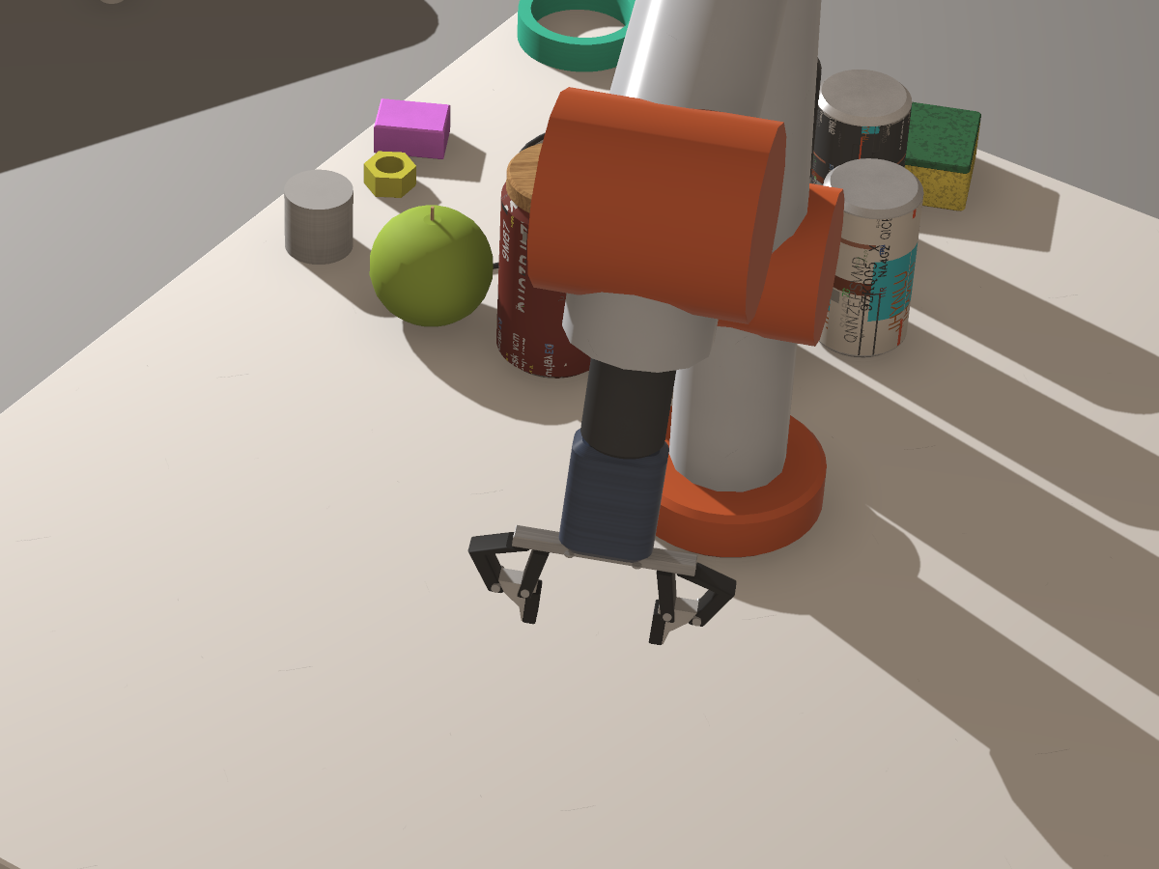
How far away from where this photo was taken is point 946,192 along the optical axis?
2.582 meters

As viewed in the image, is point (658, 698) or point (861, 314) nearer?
point (658, 698)

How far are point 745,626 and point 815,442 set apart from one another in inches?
5.88

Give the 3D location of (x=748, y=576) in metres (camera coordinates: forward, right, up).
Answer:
(2.278, 0.105, -0.089)

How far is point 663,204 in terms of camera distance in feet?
5.516

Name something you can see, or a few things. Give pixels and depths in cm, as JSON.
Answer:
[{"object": "cylinder", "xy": [319, 216], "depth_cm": 248.7}]

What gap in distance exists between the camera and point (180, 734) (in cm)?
214.9

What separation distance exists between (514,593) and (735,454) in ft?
1.481

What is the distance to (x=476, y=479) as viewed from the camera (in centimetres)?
234.1

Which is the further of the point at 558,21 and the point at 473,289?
the point at 558,21

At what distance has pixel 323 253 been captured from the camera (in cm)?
250.7

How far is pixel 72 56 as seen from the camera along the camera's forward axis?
3789 mm

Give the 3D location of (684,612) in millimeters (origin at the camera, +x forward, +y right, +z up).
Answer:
(1836, 53, -89)

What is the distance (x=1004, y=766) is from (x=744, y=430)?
267mm

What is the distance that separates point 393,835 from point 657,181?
55.5 cm

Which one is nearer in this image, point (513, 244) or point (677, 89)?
point (677, 89)

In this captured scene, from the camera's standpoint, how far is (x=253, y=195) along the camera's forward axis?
3611mm

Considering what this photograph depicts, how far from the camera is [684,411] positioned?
226.8 centimetres
